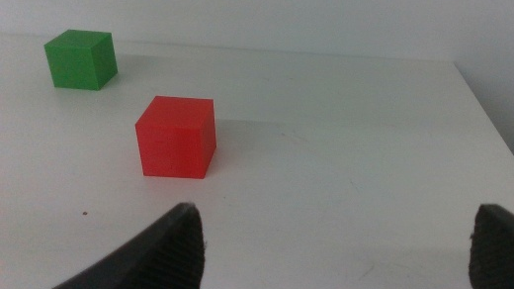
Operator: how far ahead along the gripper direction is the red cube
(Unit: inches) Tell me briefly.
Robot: That'd be 9.0 inches.
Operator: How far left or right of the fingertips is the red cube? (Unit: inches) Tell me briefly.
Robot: 4.7 inches left to line up with the red cube.
